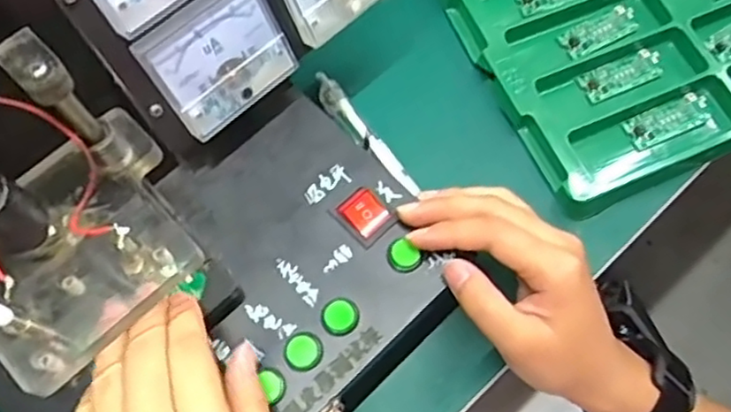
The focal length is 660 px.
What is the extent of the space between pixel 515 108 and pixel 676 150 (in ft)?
0.333

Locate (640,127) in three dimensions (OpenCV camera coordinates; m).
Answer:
(0.174, -0.050, 0.408)

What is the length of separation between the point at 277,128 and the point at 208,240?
7.1 cm

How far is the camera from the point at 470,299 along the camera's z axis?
31.3cm

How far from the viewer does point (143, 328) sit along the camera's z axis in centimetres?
28.8

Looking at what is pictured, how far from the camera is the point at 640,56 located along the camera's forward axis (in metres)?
0.429

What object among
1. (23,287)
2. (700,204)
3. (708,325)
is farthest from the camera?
(708,325)

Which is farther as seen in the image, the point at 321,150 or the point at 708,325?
the point at 708,325

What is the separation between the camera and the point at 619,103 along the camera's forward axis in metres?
0.412

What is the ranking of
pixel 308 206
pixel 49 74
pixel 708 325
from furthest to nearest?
pixel 708 325, pixel 308 206, pixel 49 74

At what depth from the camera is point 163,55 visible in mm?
310

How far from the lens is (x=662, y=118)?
408 mm

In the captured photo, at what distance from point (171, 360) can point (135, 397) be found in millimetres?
19

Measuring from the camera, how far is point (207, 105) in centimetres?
32.9

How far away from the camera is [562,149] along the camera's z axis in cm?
39.1

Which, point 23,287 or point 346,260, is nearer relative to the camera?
point 23,287

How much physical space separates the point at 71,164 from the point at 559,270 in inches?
8.66

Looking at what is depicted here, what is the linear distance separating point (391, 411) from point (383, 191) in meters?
0.122

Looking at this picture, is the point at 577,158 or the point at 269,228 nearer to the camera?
the point at 269,228

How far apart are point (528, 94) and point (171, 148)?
213 millimetres

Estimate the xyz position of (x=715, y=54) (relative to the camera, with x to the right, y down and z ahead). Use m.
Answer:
(0.234, -0.101, 0.427)

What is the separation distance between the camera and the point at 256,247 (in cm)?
34.4

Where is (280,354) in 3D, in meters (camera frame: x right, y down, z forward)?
(-0.040, 0.072, 0.322)
